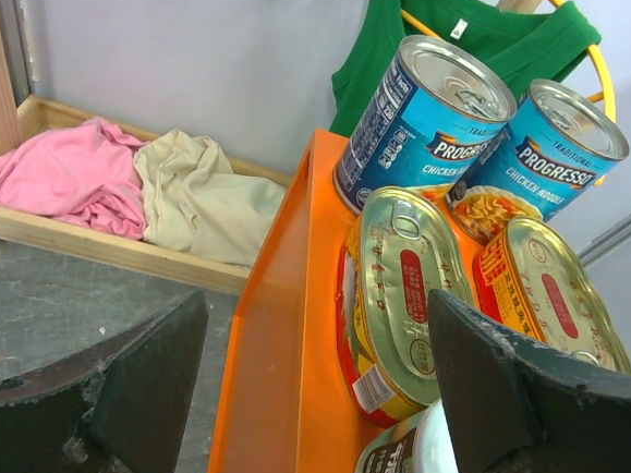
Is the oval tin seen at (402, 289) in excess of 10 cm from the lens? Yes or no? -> yes
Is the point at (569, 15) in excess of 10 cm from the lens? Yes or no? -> yes
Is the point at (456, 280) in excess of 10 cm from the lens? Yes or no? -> yes
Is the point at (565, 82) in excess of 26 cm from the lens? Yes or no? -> yes
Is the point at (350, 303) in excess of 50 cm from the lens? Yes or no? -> no
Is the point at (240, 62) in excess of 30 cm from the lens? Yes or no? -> yes
